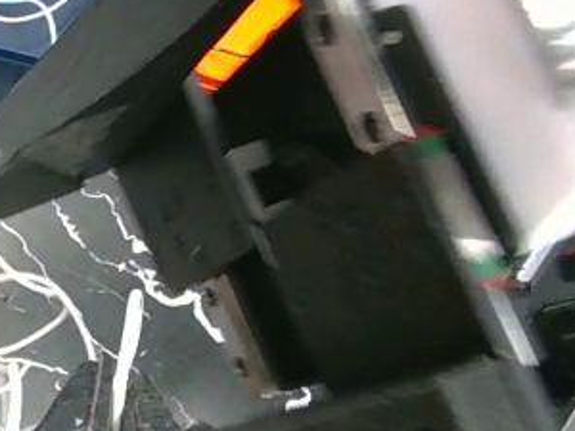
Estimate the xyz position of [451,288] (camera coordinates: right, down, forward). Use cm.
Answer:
(2.6, 1.2, 14.4)

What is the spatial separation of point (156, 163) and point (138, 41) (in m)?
0.05

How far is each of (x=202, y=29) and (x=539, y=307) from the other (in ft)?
1.43

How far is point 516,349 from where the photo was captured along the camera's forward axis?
14.1 centimetres

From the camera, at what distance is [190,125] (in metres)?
0.18

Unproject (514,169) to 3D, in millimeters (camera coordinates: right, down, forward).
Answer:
(35, -7, 143)

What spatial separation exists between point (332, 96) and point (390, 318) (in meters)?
0.04

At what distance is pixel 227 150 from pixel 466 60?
58 millimetres

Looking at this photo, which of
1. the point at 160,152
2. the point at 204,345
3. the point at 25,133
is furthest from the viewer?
the point at 204,345

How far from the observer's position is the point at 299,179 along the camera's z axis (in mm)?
179

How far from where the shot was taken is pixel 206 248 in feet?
0.65

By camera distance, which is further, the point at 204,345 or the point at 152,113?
the point at 204,345

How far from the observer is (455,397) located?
0.442 ft

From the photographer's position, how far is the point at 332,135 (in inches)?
6.70

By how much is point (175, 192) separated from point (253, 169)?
2.6cm

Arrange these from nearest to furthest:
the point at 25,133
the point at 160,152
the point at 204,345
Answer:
the point at 25,133 < the point at 160,152 < the point at 204,345

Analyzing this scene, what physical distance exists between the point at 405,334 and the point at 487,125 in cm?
3.9

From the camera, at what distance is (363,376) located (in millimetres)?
164

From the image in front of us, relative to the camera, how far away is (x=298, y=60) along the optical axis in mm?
170

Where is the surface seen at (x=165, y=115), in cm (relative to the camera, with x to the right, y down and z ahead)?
(-2.8, -2.3, 18.8)

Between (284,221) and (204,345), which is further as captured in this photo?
(204,345)

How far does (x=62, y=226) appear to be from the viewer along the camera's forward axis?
0.42 meters
